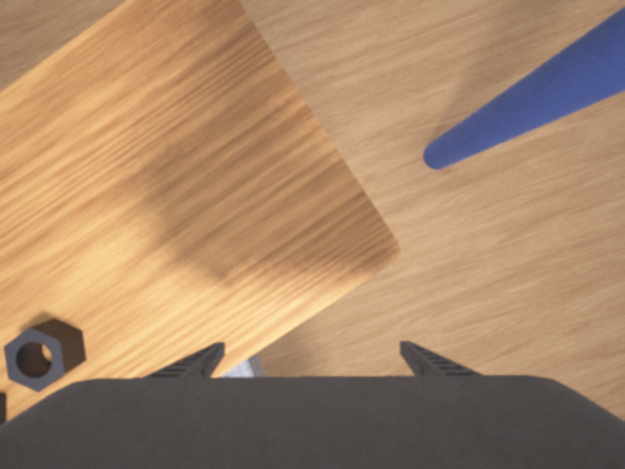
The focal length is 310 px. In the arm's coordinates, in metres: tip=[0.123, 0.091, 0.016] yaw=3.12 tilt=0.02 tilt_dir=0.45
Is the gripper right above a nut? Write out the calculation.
Nut: pixel (33, 359)
Going straight down, the gripper lands at: (314, 312)
Error right in the picture ≈ -0.197 m
Error up in the picture ≈ -0.031 m
Picture right, in the arm's axes = (cos(yaw), sin(yaw)) = (cos(3.12), sin(3.12)) = (-1.000, 0.022)
Picture up, in the arm's axes = (-sin(yaw), cos(yaw)) = (-0.022, -1.000)
Move = error right * picture right + error up * picture up = -0.197 * (-1.000, 0.022) + (-0.031) * (-0.022, -1.000) = (0.198, 0.027) m
New position = tip + move = (0.123, 0.091) + (0.198, 0.027) = (0.321, 0.118) m
Length of the move = sqrt(0.198^2 + 0.027^2) = 0.200 m
Lined up (within 0.02 m)? 0.200 >= 0.02, so no
